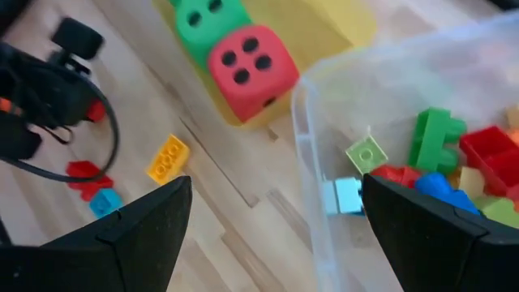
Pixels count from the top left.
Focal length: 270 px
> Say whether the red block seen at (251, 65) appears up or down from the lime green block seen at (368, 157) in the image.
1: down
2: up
2
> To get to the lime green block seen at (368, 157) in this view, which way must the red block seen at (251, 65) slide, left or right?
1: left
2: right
2
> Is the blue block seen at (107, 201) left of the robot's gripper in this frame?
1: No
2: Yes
2
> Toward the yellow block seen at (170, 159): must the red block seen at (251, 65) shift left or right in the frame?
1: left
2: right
1
